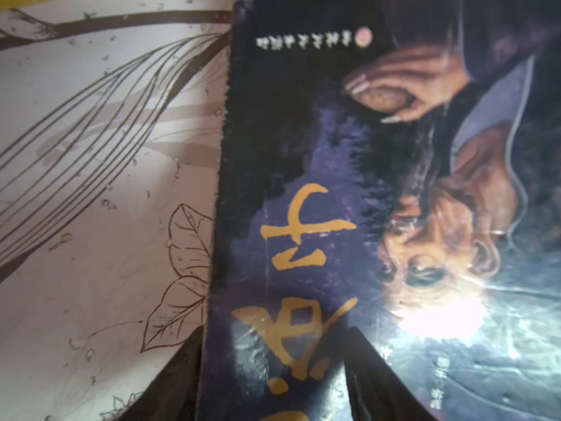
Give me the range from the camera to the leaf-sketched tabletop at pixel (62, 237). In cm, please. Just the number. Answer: 10.0
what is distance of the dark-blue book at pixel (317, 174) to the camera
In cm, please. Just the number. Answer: 8.6
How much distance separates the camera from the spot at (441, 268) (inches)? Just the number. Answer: 3.6
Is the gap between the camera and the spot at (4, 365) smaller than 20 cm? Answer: yes
